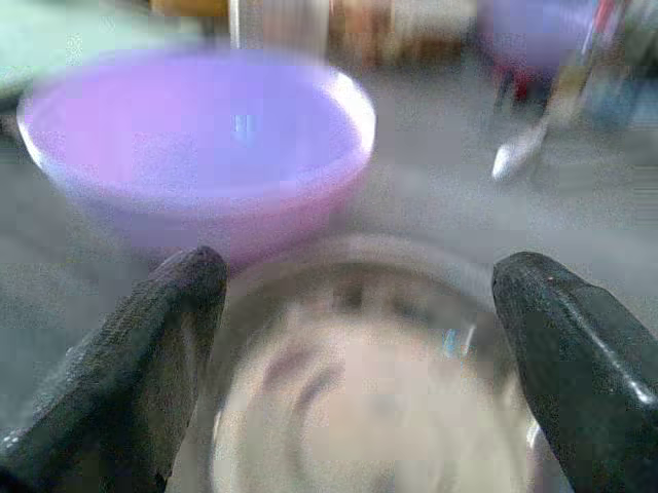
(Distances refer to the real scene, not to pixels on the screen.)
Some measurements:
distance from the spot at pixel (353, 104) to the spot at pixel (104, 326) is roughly 15.7 centimetres
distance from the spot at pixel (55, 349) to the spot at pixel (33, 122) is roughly 8.2 centimetres
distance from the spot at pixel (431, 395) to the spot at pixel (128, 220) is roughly 11.7 centimetres
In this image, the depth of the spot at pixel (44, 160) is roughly 13.4 centimetres.
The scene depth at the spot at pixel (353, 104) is 19.3 centimetres.
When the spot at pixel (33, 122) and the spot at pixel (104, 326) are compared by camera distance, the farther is the spot at pixel (33, 122).
